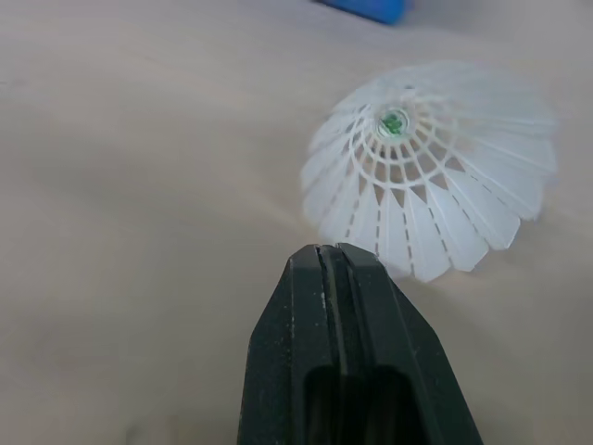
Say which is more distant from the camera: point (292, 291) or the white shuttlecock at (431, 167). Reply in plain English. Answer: Of the two, point (292, 291) and the white shuttlecock at (431, 167), the farther is the white shuttlecock at (431, 167).
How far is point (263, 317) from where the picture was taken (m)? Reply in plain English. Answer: The estimated depth of point (263, 317) from the camera is 0.068 meters.
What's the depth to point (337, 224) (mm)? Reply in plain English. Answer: Point (337, 224) is at a depth of 121 millimeters.
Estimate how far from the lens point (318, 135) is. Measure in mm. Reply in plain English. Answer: The camera is separated from point (318, 135) by 141 millimeters.
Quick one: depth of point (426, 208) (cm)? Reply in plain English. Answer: The range from the camera to point (426, 208) is 12.4 centimeters.
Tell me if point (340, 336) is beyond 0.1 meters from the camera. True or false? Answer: False
